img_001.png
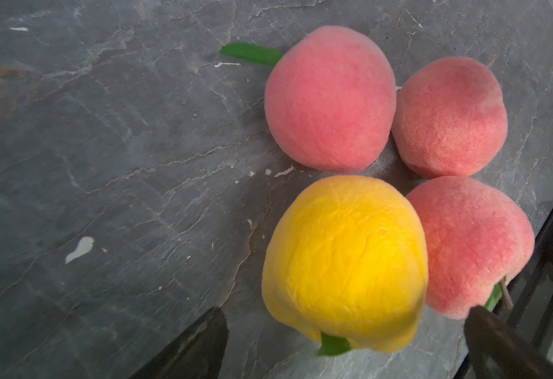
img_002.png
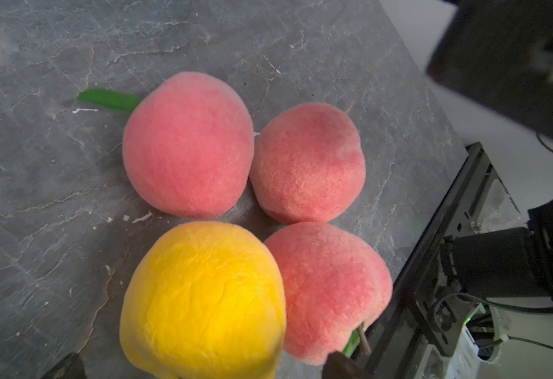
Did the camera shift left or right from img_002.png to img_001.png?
left
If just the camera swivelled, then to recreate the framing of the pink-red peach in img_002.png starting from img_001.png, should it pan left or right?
right
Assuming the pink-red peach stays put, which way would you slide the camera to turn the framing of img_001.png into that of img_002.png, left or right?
right
